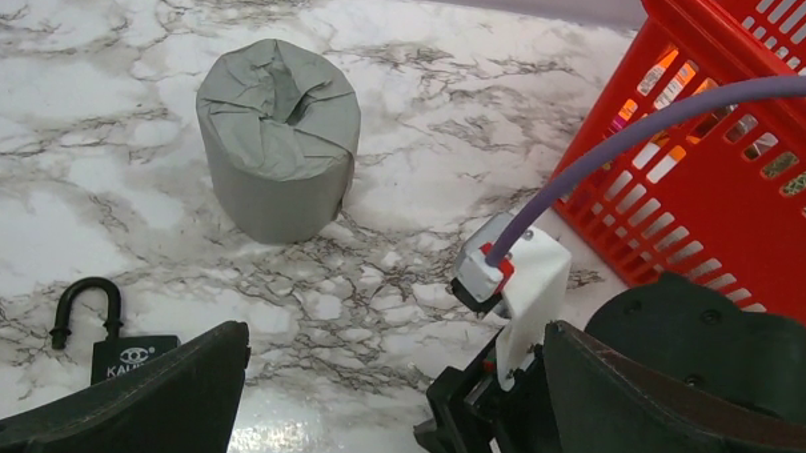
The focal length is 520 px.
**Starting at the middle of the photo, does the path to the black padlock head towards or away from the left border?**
towards

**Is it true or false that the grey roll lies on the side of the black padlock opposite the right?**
false

